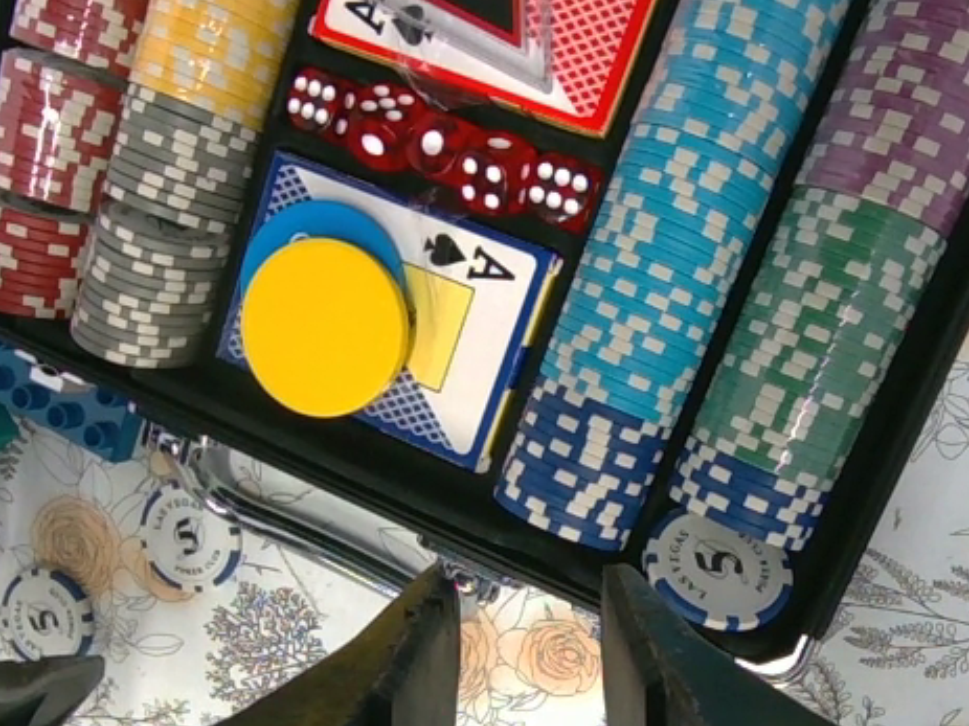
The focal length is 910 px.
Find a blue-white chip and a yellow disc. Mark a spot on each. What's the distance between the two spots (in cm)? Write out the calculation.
Blue-white chip: pixel (718, 574), depth ~ 24.1 cm
Yellow disc: pixel (325, 306), depth ~ 25.3 cm
Difference in the image plane ~ 13.0 cm
Depth difference = 25.3 - 24.1 = 1.2 cm
Straight-line distance = sqrt(difference in the image plane**2 + depth difference**2) = sqrt(13.0**2 + 1.2**2) = 13.1 cm
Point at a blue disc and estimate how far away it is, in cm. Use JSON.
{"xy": [319, 218], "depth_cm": 25.6}
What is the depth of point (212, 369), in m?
0.278
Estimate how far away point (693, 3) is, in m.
0.214
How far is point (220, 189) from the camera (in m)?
0.261
